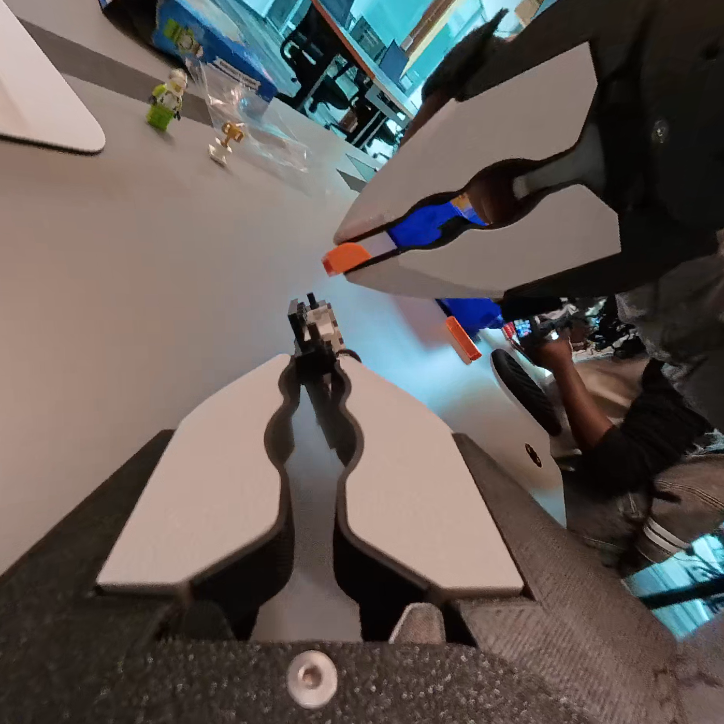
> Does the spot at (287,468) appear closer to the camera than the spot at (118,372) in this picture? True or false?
False
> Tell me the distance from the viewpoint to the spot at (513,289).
Roughly 0.154 m
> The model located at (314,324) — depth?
Roughly 0.139 m
